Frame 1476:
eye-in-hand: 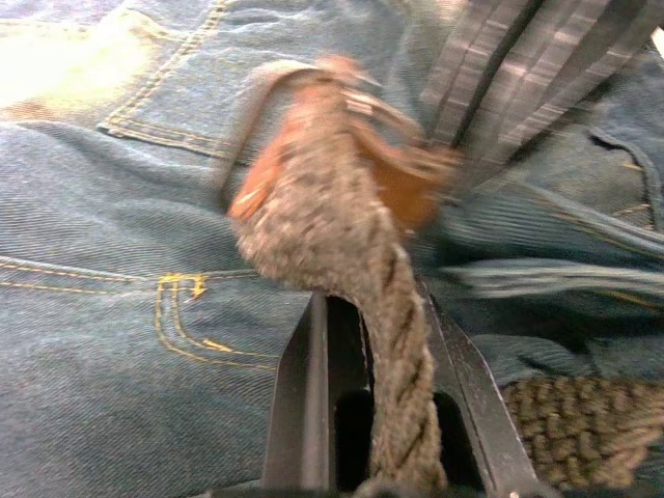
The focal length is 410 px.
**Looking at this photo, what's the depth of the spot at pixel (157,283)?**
147mm

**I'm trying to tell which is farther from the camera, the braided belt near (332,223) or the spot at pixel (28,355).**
the spot at pixel (28,355)

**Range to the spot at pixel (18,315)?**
136mm

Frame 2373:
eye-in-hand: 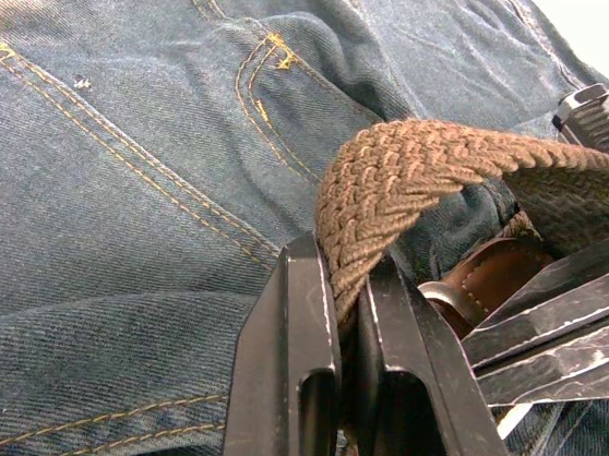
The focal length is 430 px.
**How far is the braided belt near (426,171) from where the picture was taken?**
71mm

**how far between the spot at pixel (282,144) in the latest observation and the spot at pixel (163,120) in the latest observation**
48mm

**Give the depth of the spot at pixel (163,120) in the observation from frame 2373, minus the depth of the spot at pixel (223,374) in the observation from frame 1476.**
38mm

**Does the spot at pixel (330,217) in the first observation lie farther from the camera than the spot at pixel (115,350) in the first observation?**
no

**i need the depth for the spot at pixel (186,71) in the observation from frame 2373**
179mm

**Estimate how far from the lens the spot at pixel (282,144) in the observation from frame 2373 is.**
180mm

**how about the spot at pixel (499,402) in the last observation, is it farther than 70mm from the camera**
yes

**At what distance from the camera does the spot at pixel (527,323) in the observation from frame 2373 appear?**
89mm

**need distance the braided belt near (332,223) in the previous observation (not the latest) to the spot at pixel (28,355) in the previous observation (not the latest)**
122mm

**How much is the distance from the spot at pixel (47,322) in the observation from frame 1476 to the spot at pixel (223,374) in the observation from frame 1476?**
63mm

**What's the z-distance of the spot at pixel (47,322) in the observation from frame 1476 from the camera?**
136mm

